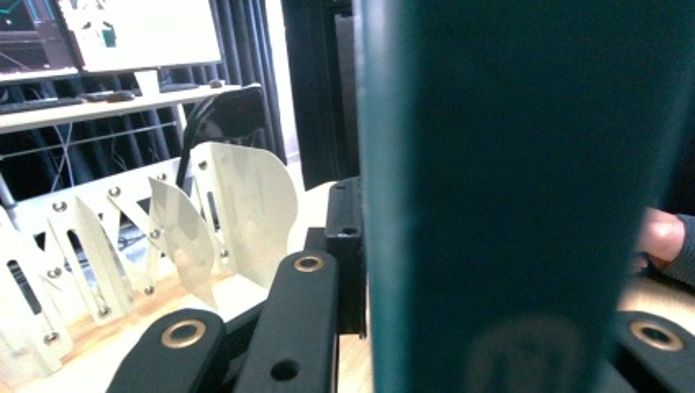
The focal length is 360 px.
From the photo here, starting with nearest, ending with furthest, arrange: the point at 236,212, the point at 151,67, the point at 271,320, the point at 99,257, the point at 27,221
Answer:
the point at 271,320 → the point at 99,257 → the point at 236,212 → the point at 27,221 → the point at 151,67

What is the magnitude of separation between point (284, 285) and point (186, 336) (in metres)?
0.019

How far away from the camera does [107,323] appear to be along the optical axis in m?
0.379

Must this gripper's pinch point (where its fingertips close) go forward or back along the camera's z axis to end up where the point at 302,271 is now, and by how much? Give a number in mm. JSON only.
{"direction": "back", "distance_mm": 37}

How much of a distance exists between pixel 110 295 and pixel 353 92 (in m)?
1.406

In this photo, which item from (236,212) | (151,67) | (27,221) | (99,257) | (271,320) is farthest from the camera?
(151,67)

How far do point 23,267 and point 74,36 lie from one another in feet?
5.350

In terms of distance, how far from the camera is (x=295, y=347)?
57mm

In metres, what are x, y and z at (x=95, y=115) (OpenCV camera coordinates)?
(-0.901, -0.293, 1.263)

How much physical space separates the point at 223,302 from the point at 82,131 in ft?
5.872

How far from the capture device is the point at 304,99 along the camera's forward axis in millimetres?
1499

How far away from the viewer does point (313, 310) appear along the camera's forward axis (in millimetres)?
65

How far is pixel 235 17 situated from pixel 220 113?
4.768ft

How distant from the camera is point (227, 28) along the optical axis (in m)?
2.110

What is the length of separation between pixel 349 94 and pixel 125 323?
137.7 cm

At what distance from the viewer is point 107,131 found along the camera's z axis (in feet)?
5.868

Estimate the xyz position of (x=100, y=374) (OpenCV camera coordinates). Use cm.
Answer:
(-22.2, 16.0, 31.8)

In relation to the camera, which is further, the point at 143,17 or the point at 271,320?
the point at 143,17

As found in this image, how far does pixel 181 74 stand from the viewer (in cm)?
196.1

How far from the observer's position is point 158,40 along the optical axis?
168.0 cm

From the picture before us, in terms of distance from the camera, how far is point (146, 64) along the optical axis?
167.2cm

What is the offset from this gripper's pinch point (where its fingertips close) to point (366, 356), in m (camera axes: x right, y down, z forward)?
(0.006, 0.128, 0.190)

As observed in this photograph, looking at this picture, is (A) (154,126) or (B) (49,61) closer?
(B) (49,61)

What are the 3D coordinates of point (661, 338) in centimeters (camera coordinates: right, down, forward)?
(5.5, 2.5, 6.2)

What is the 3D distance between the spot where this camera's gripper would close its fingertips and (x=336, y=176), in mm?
1559

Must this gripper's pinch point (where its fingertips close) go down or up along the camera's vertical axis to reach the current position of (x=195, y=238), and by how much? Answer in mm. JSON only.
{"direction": "down", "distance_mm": 30}

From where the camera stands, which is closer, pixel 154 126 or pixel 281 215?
pixel 281 215
